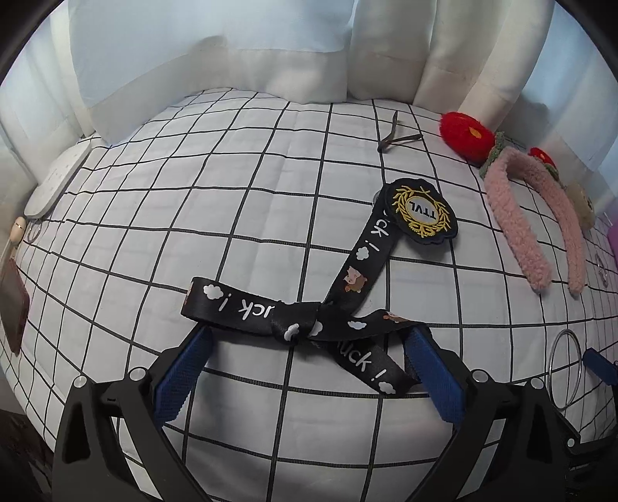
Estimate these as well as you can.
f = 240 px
What depth would a depth sensor at the camera report for the spot at column 199, row 428 (cm)?
Answer:
8.7 cm
Is the spot at column 321, row 397 further back in the scene than the spot at column 476, row 160?
Answer:
nope
Let me know the depth of the spot at column 244, row 224. (Unit: cm)
Answer:
14.2 cm
What's farther from the viewpoint: the spot at column 177, row 126 or the spot at column 458, row 120?
Answer:
the spot at column 177, row 126
Distance of the spot at column 458, row 120 relative to the spot at column 321, row 397 (cm)?
Answer:
25.0 cm
Depth to the spot at column 176, row 329, please. (Unit: cm)
Answer:
11.1 cm
Report the point-to-point distance between the spot at column 244, row 224 and the spot at column 176, row 329. (Unit: cm)
Answer:
7.5 cm
